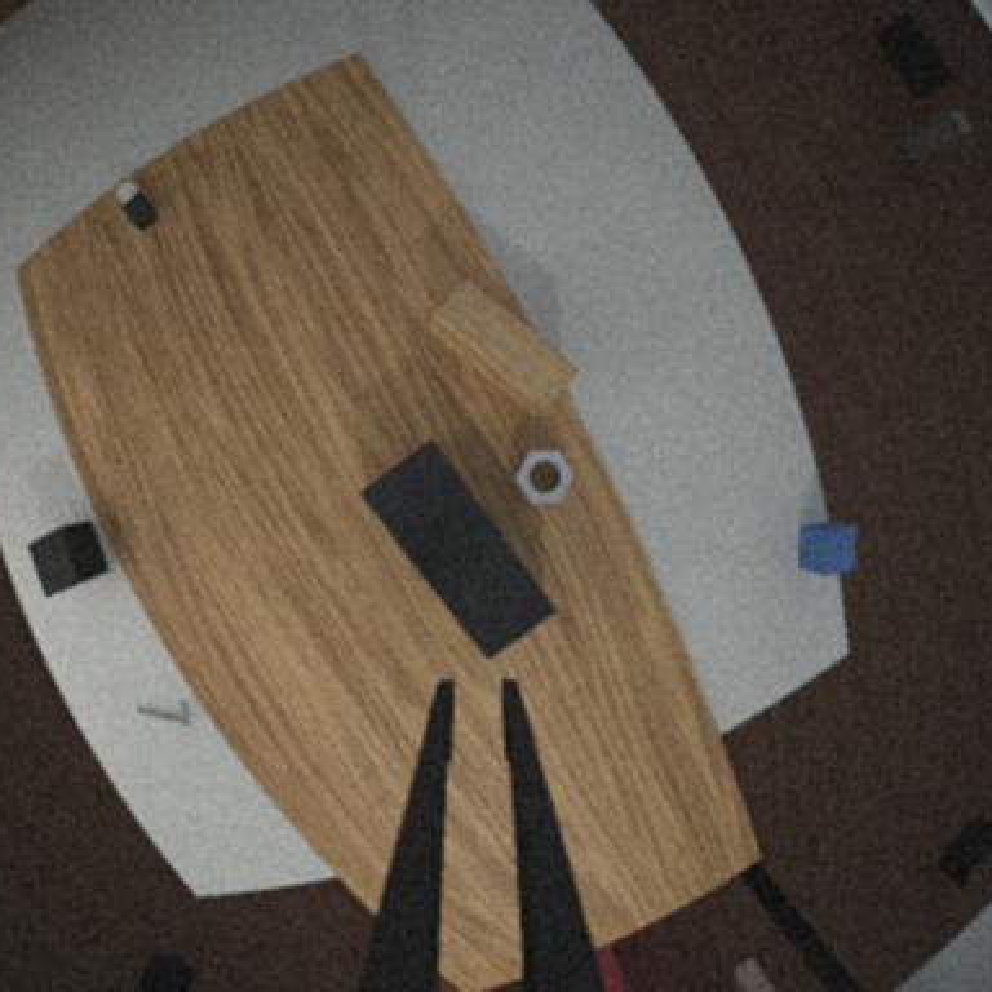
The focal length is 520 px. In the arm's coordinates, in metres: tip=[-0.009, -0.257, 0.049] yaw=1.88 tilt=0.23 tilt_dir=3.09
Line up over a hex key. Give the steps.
Hex key: at (169, 716)
Spot straight below the gripper: (456, 583)
Offset right in the picture: about -0.178 m
Offset up in the picture: about -0.092 m
Picture right, in the arm's axes = (cos(yaw), sin(yaw)) = (cos(1.88), sin(1.88)) = (-0.304, 0.953)
Picture up, in the arm's axes = (-sin(yaw), cos(yaw)) = (-0.953, -0.304)
Move = offset right * picture right + offset up * picture up = -0.178 * (-0.304, 0.953) + (-0.092) * (-0.953, -0.304) = (0.142, -0.142) m
New position = tip + move = (-0.009, -0.257) + (0.142, -0.142) = (0.133, -0.399) m
Length of the move = sqrt(0.142^2 + (-0.142)^2) = 0.201 m
Lined up before moving (within 0.02 m)? 0.201 >= 0.02, so no
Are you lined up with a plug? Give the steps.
Plug: at (138, 207)
Spot straight below the gripper: (456, 583)
Offset right in the picture: about -0.181 m
Offset up in the picture: about 0.213 m
Picture right, in the arm's axes = (cos(yaw), sin(yaw)) = (cos(1.88), sin(1.88)) = (-0.304, 0.953)
Picture up, in the arm's axes = (-sin(yaw), cos(yaw)) = (-0.953, -0.304)
Move = offset right * picture right + offset up * picture up = -0.181 * (-0.304, 0.953) + 0.213 * (-0.953, -0.304) = (-0.148, -0.237) m
New position = tip + move = (-0.009, -0.257) + (-0.148, -0.237) = (-0.157, -0.494) m
Length of the move = sqrt((-0.148)^2 + (-0.237)^2) = 0.279 m
Lined up (within 0.02 m)? 0.279 >= 0.02, so no
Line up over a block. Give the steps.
Block: at (458, 548)
Spot straight below the gripper: (456, 583)
Offset right in the picture: about 0.002 m
Offset up in the picture: about 0.016 m
Picture right, in the arm's axes = (cos(yaw), sin(yaw)) = (cos(1.88), sin(1.88)) = (-0.304, 0.953)
Picture up, in the arm's axes = (-sin(yaw), cos(yaw)) = (-0.953, -0.304)
Move = offset right * picture right + offset up * picture up = 0.002 * (-0.304, 0.953) + 0.016 * (-0.953, -0.304) = (-0.016, -0.003) m
New position = tip + move = (-0.009, -0.257) + (-0.016, -0.003) = (-0.025, -0.260) m
Length of the move = sqrt((-0.016)^2 + (-0.003)^2) = 0.016 m
Lined up before moving (within 0.02 m)? 0.016 < 0.02, so yes
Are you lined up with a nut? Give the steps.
Nut: at (559, 476)
Spot straight below the gripper: (456, 583)
Offset right in the picture: about 0.054 m
Offset up in the picture: about 0.047 m
Picture right, in the arm's axes = (cos(yaw), sin(yaw)) = (cos(1.88), sin(1.88)) = (-0.304, 0.953)
Picture up, in the arm's axes = (-sin(yaw), cos(yaw)) = (-0.953, -0.304)
Move = offset right * picture right + offset up * picture up = 0.054 * (-0.304, 0.953) + 0.047 * (-0.953, -0.304) = (-0.061, 0.037) m
New position = tip + move = (-0.009, -0.257) + (-0.061, 0.037) = (-0.070, -0.220) m
Length of the move = sqrt((-0.061)^2 + 0.037^2) = 0.071 m
Lined up (within 0.02 m)? 0.071 >= 0.02, so no
